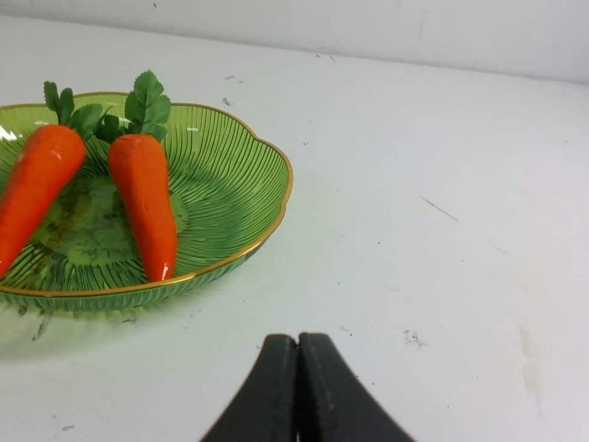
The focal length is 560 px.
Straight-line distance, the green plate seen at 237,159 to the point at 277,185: 56 mm.
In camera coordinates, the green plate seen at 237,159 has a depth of 431 mm.
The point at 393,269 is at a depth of 386 mm.
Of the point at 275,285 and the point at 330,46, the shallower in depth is the point at 275,285.
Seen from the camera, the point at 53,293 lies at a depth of 272 mm.
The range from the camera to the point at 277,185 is 390 mm.
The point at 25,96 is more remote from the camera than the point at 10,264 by 209 mm.
